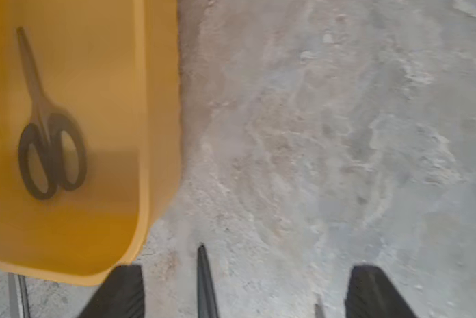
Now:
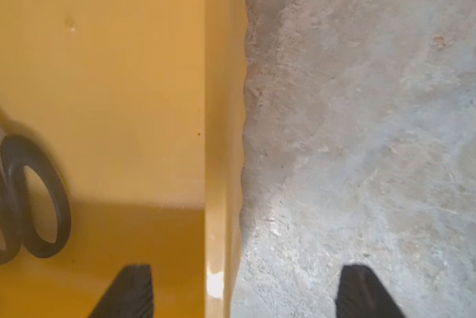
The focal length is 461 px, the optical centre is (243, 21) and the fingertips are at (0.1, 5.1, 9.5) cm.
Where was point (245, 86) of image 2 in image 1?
[180, 70]
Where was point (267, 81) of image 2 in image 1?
[194, 66]
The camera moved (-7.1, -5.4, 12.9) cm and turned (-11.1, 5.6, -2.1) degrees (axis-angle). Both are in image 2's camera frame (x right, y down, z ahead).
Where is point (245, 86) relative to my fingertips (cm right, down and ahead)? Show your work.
Match in image 1: (180, 70)
Lens distortion: small
Without the rotation = (180, 70) rotated by (11.1, -5.6, 2.1) degrees = (133, -23)
Parallax in x = 133 - 245 = -112 px
Pixels from centre = 133 - 243 = -110 px
Depth = (focal length * move right - pixels from centre * move ahead) / parallax = (461 * (-7.1) - (-110) * 12.9) / (-112) = (-3273.1 - (-1419)) / (-112) = -1854.1 / (-112) = 16.6 cm
Right of the camera ≈ 0.1 cm
Down from the camera ≈ 2.1 cm
From the fingertips = (right, down, depth) - fingertips = (0.1, 2.1, 16.6) - (0.1, 5.1, 9.5) = (0.0, -3.0, 7.1) cm
Between the fingers? no
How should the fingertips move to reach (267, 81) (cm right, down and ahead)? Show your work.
Match in image 1: (194, 66)
Lens distortion: small
Without the rotation = (194, 66) rotated by (11.1, -5.6, 2.1) degrees = (148, -26)
Parallax in x = 148 - 267 = -119 px
Pixels from centre = 148 - 243 = -95 px
Depth = (focal length * move right - pixels from centre * move ahead) / parallax = (461 * (-7.1) - (-95) * 12.9) / (-119) = (-3273.1 - (-1225.5)) / (-119) = -2047.6 / (-119) = 17.2 cm
Right of the camera = (x - centre x) * depth / focal length = (267 - 243) * 17.2 / 461 = 0.9 cm
Down from the camera = (y - centre y) * depth / focal length = (81 - 21) * 17.2 / 461 = 2.2 cm
From the fingertips = (right, down, depth) - fingertips = (0.9, 2.2, 17.2) - (0.1, 5.1, 9.5) = (0.8, -2.9, 7.7) cm
Between the fingers? no
